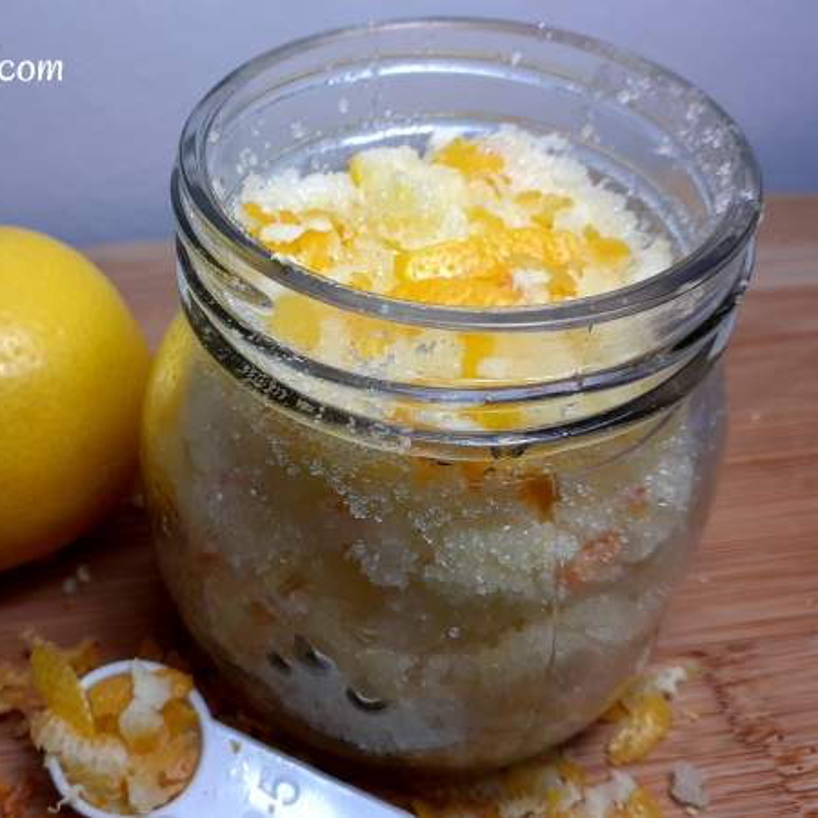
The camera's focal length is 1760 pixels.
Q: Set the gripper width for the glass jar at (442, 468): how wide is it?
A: 0.081 metres
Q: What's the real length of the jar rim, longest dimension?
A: 0.078 metres
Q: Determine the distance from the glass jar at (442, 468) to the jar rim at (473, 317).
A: 0.024 metres
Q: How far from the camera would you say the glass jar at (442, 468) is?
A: 0.242 metres
